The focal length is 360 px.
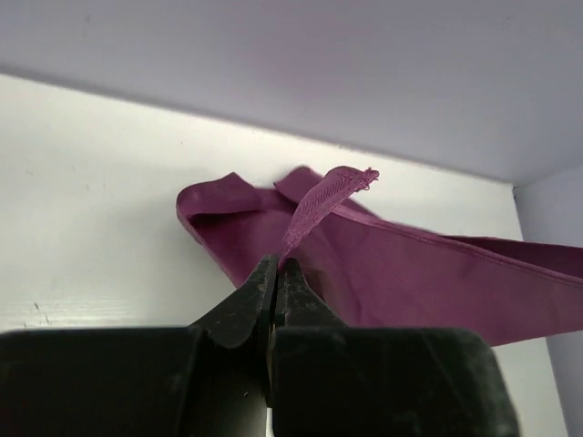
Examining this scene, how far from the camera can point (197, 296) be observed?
48.4 cm

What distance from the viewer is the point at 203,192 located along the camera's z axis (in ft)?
1.629

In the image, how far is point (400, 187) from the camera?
2.346 feet

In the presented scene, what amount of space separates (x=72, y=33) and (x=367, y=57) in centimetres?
36.0

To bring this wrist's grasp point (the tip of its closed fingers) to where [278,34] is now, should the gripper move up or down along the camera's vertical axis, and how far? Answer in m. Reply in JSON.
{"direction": "up", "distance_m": 0.243}

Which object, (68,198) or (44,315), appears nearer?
(44,315)

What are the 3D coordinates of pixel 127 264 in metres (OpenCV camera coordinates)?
(-0.214, 0.053, 0.457)

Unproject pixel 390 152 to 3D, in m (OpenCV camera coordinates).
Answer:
(0.194, -0.143, 0.716)

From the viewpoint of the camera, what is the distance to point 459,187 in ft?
2.617

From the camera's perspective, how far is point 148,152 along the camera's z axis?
508 millimetres

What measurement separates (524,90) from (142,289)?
0.622 meters

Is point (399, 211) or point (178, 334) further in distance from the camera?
point (399, 211)

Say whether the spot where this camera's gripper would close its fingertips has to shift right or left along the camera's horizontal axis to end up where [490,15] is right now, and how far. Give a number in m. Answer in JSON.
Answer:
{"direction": "right", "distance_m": 0.230}

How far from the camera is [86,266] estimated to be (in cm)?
43.6

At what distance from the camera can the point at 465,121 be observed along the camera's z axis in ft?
2.017

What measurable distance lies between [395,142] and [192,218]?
16.33 inches

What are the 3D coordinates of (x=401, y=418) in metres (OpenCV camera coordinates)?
(0.009, 0.016, 0.030)

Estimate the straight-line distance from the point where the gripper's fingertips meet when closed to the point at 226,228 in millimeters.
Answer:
363

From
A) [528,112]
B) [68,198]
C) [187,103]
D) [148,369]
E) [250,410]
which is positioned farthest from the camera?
[528,112]

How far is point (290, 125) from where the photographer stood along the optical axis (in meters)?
0.614

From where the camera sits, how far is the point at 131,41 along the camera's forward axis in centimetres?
42.7

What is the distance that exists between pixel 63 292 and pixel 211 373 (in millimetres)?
461

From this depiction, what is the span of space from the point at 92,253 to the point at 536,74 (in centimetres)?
64.9

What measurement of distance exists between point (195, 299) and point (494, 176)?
747 mm

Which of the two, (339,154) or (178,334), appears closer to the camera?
(178,334)

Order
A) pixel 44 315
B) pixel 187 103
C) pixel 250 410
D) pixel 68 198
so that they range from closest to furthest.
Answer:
pixel 250 410
pixel 44 315
pixel 68 198
pixel 187 103

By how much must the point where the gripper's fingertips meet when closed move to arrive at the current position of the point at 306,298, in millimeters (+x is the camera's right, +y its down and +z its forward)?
(9, 4, -53)
